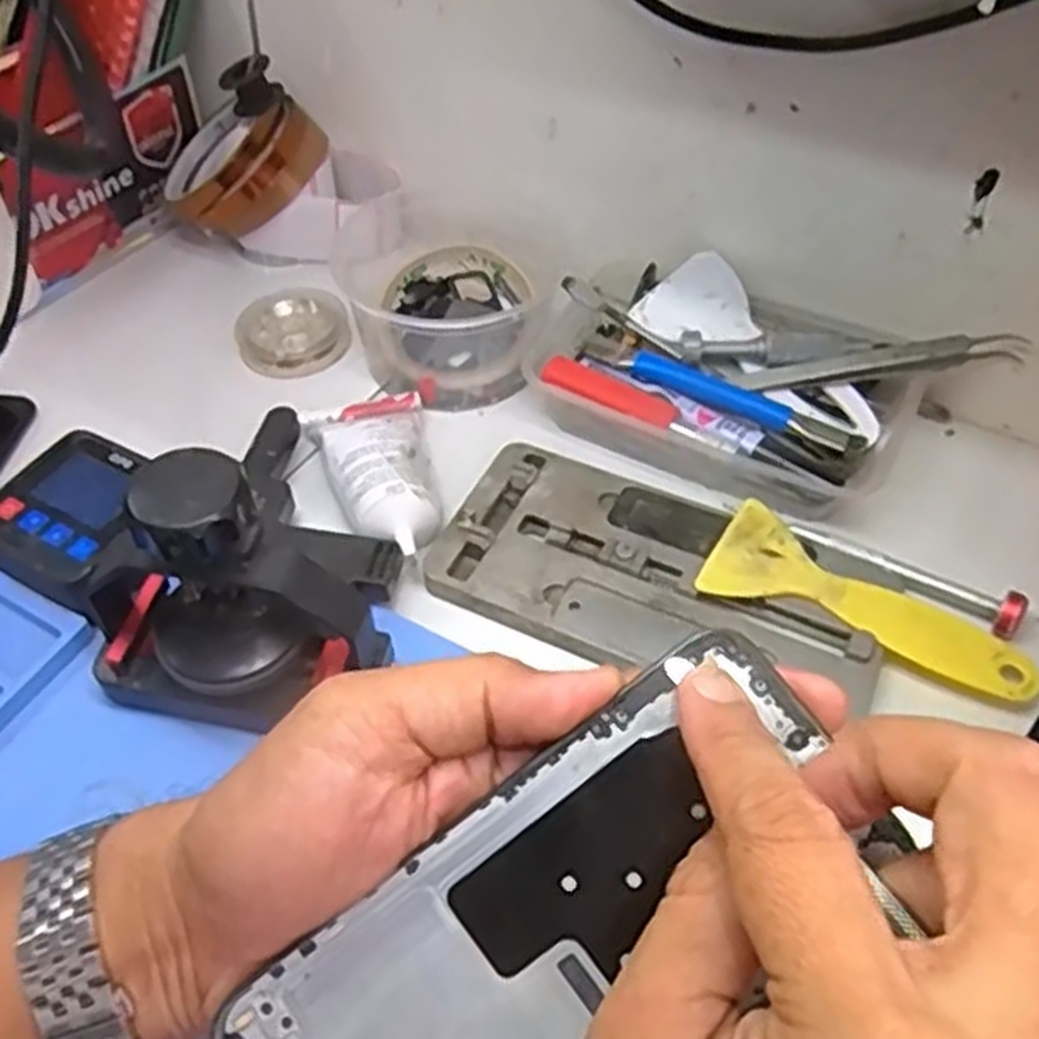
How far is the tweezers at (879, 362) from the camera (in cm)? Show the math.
Opposite edges: (729, 380), (1030, 342)
True size across the line of sight: about 13.8 cm
Size in the image = sqrt((1030 - 729)^2 + (380 - 342)^2) = 303 px
Focal length: about 960 px
Distance = focal length * true size / size in the image = 960 * 13.8 / 303 = 43.7 cm
